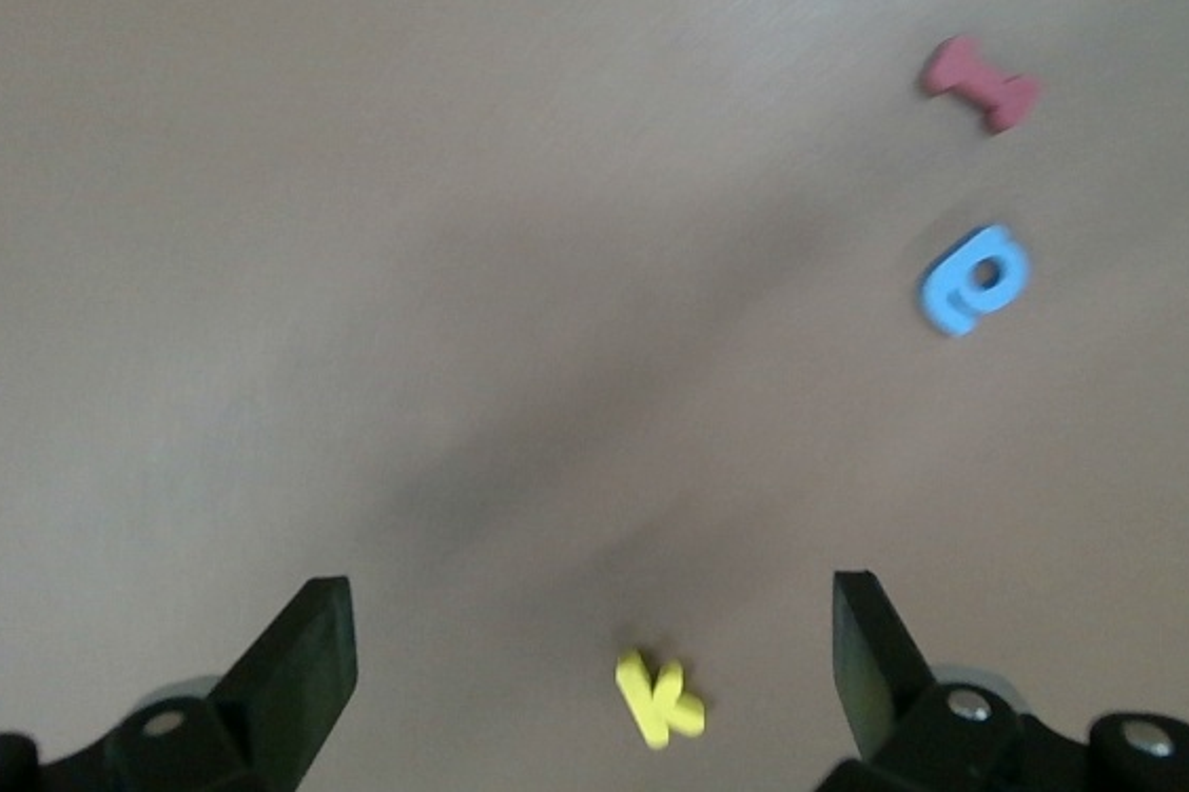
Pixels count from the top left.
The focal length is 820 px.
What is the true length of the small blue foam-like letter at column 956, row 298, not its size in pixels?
3.6 centimeters
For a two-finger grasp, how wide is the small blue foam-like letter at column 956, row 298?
2.4 centimeters
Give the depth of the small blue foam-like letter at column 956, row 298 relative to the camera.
25.9 centimeters
